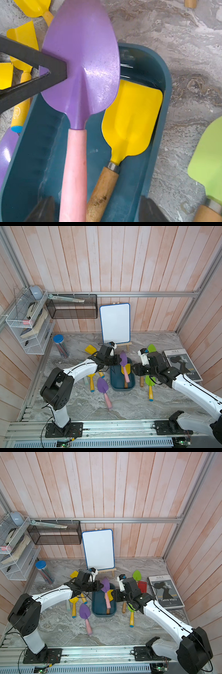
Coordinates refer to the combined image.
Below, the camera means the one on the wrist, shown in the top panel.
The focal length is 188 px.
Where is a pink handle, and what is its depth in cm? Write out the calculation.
Position in the image: (72, 183)
Endpoints: (61, 193), (86, 194)
Span in pixels = √((86 − 61)² + (194 − 193)²) = 25 px
Physical span ≈ 2.2 cm
Depth = focal length × physical span / span in pixels = 188 × 2.2 / 25 = 16.5 cm
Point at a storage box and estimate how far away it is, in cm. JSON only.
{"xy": [37, 153], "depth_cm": 26.8}
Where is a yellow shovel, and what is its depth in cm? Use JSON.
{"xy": [130, 115], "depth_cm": 24.8}
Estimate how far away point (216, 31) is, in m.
0.252
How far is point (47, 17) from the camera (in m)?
0.354
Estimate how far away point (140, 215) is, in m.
0.093
